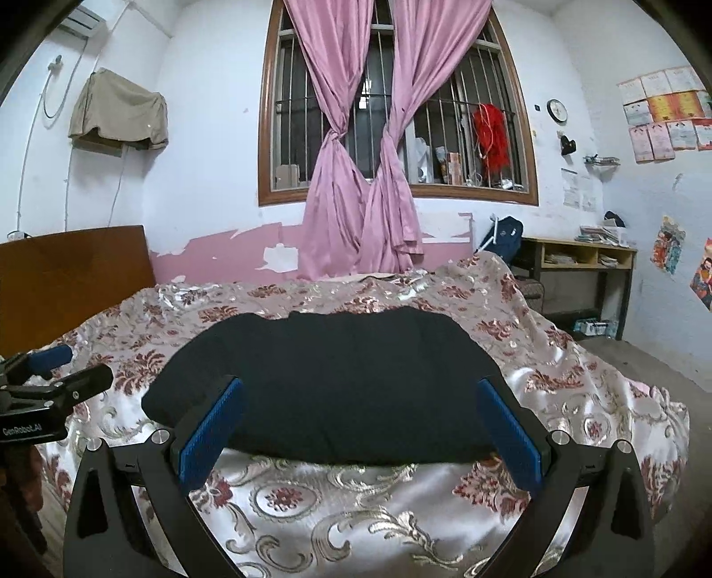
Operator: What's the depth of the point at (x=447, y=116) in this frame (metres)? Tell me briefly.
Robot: Along the camera's viewing axis, the point at (x=447, y=116) is 1.39 metres out.
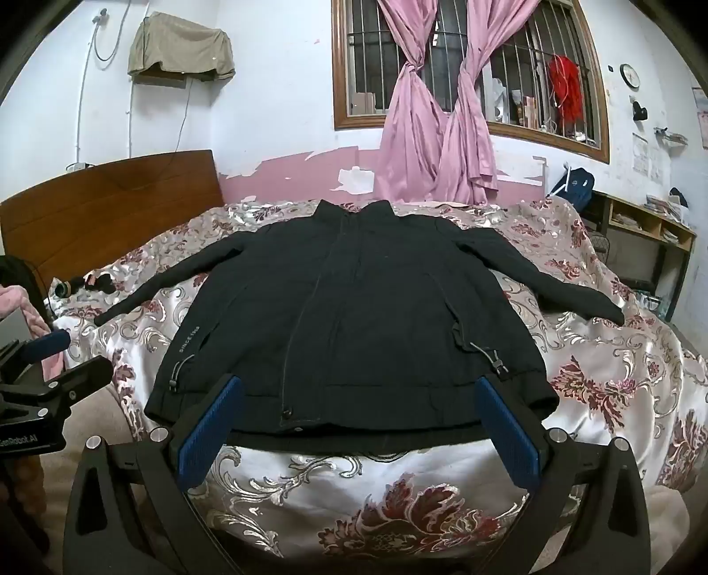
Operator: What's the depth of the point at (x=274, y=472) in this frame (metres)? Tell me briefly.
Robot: Along the camera's viewing axis, the point at (x=274, y=472) is 0.23 metres out.
